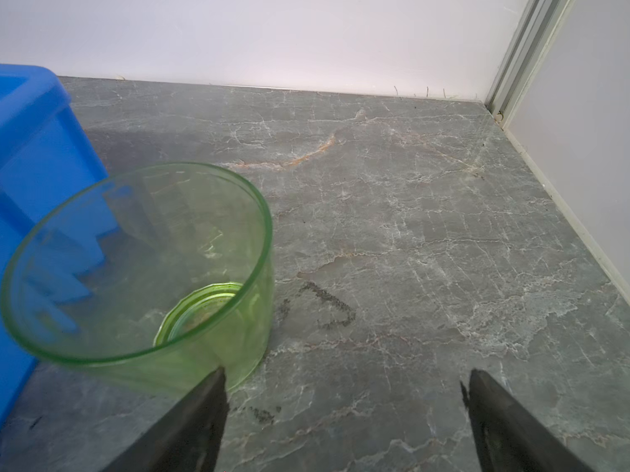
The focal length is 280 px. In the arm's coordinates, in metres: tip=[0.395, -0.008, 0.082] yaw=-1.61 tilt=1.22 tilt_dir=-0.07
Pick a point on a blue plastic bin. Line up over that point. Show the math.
Blue plastic bin: pixel (21, 160)
Going straight down, the gripper lands at: (336, 430)
Gap right in the picture ≈ -0.152 m
Gap up in the picture ≈ 0.085 m
Picture right, in the arm's axes = (cos(yaw), sin(yaw)) = (cos(-1.61), sin(-1.61)) = (-0.039, -0.999)
Picture up, in the arm's axes = (-sin(yaw), cos(yaw)) = (0.999, -0.039)
Move = gap right × picture right + gap up × picture up = -0.152 × (-0.039, -0.999) + 0.085 × (0.999, -0.039) = (0.091, 0.149) m
Goal = tip + move = (0.395, -0.008) + (0.091, 0.149) = (0.486, 0.141) m
Distance to move = √(0.091² + 0.149²) = 0.175 m
Lined up before the move (within 0.02 m)? 0.175 ≥ 0.02, so no
